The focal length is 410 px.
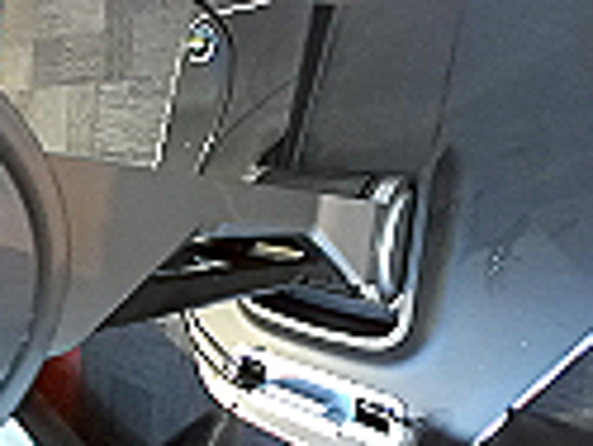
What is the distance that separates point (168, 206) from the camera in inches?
7.47

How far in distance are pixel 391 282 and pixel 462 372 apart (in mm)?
113

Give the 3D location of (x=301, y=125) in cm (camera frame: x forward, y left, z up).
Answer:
(53.9, -0.6, 12.6)

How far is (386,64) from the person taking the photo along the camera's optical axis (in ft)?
1.67

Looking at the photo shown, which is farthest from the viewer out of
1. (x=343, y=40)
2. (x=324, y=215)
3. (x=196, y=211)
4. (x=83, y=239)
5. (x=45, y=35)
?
(x=45, y=35)

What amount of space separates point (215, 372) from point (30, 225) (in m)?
0.43

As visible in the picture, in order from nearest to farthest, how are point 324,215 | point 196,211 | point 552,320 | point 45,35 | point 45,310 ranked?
point 45,310 → point 196,211 → point 324,215 → point 552,320 → point 45,35

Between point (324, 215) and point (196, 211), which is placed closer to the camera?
point (196, 211)

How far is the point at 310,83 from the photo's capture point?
1.789 feet

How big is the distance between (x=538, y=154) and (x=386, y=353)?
24.2 cm

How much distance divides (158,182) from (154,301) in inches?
2.27

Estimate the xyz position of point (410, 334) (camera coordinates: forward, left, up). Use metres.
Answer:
(0.411, -0.114, -0.112)

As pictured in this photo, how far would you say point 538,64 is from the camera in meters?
0.39

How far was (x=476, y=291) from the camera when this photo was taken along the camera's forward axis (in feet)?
1.28

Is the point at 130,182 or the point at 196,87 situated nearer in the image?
the point at 130,182

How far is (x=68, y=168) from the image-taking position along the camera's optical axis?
0.507 feet

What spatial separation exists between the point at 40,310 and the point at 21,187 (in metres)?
0.04

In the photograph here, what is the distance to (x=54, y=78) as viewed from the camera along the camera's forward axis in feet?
4.10

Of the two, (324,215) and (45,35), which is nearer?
(324,215)

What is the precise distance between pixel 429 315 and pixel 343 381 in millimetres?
117

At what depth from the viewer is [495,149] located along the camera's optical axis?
40.1 cm

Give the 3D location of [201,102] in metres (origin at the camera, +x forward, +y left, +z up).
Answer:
(0.609, 0.139, 0.177)

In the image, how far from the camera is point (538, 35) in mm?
396
